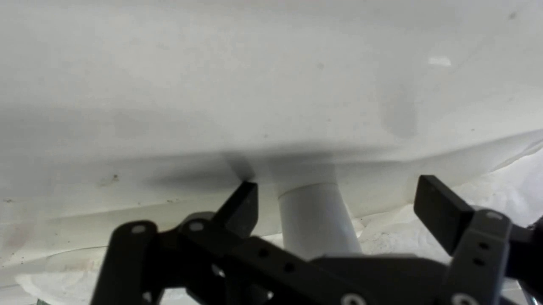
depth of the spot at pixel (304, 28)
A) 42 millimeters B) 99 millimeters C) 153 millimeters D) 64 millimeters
D)

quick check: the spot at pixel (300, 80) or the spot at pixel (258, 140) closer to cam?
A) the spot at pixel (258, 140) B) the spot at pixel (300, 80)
B)

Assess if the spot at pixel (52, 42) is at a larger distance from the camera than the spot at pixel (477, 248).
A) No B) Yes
A)

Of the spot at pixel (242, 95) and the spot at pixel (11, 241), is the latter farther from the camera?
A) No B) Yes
B)

